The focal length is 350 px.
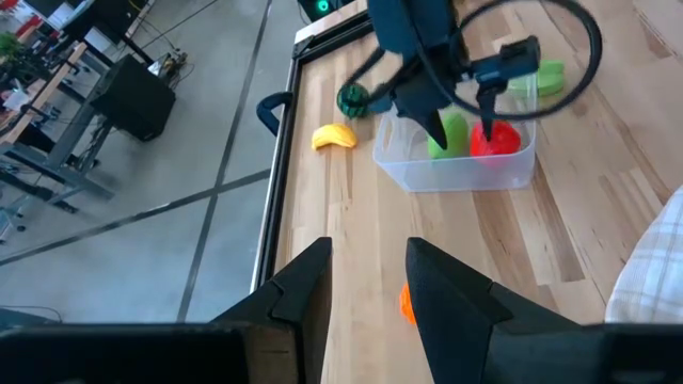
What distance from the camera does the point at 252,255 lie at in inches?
72.23

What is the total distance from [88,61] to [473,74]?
3920mm

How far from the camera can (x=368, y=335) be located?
1.414 feet

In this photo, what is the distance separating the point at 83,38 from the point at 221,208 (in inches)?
95.77

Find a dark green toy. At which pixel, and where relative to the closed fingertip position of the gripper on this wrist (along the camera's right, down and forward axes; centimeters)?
(354, 96), offset (0.9, -19.3, 50.2)

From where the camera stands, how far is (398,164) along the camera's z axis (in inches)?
17.51

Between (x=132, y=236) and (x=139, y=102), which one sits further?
(x=139, y=102)

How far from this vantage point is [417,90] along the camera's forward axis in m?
0.352

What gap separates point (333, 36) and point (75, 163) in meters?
3.272

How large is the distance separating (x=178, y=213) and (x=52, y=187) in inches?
75.07

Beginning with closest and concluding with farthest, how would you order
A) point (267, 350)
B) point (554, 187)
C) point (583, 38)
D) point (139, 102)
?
1. point (267, 350)
2. point (554, 187)
3. point (583, 38)
4. point (139, 102)

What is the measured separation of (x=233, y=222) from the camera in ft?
6.765

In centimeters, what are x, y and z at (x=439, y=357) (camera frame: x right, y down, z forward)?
(2.3, 3.9, 8.1)

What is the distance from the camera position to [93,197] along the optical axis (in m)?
3.248

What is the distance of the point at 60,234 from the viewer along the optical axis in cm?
318.4

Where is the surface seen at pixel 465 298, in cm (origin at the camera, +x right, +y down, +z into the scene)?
(2.4, 2.1, 6.8)

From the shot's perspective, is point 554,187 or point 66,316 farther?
point 66,316

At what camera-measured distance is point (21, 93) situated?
2.708 metres
